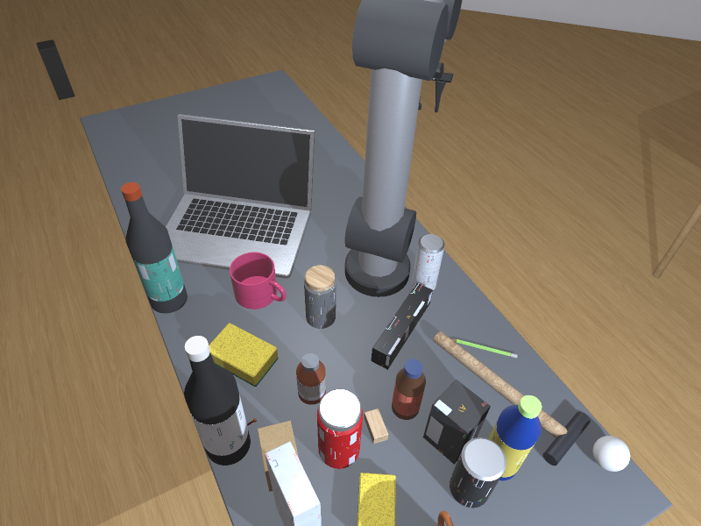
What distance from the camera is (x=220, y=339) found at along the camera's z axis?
104.1 cm

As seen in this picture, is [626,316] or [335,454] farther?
[626,316]

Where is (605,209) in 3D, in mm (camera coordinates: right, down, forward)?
(1105, -234, 2378)

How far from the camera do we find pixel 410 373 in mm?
887

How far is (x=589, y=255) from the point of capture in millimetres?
2186

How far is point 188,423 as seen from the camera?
166.4 cm

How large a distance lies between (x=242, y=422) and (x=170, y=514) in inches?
32.35

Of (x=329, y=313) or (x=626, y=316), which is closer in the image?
(x=329, y=313)

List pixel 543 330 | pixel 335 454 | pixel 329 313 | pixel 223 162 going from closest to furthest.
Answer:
1. pixel 335 454
2. pixel 329 313
3. pixel 223 162
4. pixel 543 330

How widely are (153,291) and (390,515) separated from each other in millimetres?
603

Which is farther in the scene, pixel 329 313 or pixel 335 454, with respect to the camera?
pixel 329 313

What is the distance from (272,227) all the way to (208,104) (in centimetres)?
59.2

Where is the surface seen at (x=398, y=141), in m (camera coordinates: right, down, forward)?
(0.080, -0.203, 0.917)

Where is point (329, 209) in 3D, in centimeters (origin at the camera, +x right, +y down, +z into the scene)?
(-5.1, -13.1, 135.0)

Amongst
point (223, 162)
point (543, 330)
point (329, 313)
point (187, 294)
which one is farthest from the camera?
point (543, 330)

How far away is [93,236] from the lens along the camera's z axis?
86.13 inches

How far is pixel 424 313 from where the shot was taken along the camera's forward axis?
114.2cm

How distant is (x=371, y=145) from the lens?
942mm

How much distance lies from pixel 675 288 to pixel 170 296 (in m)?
1.87

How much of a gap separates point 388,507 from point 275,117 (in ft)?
3.78

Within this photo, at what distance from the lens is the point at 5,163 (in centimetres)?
248.3

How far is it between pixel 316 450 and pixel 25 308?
1.49m

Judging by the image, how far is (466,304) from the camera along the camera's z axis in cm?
116.1
